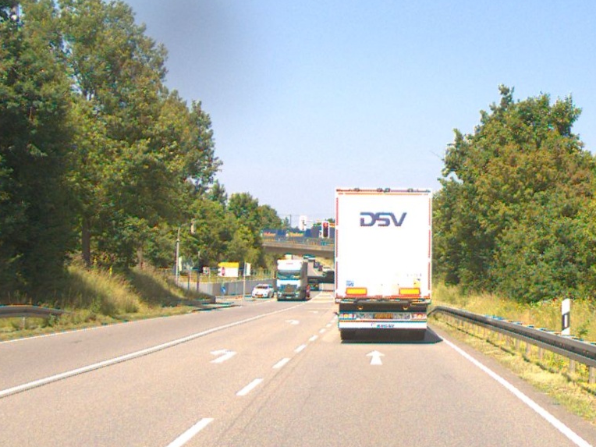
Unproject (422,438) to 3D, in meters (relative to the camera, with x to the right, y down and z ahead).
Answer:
(1.24, 2.05, 12.46)

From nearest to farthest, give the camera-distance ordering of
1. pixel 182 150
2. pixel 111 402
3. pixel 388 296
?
pixel 111 402
pixel 388 296
pixel 182 150

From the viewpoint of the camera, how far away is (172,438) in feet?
40.7

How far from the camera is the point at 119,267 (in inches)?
2956

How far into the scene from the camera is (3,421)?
45.6 feet

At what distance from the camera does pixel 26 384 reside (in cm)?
1881

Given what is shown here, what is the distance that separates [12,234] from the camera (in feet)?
161

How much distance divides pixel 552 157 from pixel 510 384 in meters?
51.5

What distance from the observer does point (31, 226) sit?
49411 millimetres

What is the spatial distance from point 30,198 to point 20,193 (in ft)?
3.55

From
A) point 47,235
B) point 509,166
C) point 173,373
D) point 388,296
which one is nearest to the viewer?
point 173,373

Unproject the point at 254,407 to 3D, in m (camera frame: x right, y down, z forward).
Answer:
(-0.53, 2.18, 15.67)

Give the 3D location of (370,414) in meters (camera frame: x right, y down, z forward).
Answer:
(0.85, 2.15, 14.74)

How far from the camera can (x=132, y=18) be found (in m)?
72.5

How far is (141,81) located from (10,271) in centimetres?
2341

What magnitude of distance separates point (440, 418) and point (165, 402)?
12.5 feet

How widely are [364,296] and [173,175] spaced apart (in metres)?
39.8

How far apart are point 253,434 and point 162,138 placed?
2329 inches

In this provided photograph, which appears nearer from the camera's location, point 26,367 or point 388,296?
point 26,367

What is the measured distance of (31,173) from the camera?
156 feet

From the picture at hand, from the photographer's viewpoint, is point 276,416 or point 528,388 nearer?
point 276,416

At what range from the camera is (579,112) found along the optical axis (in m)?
77.0

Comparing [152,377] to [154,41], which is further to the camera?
[154,41]
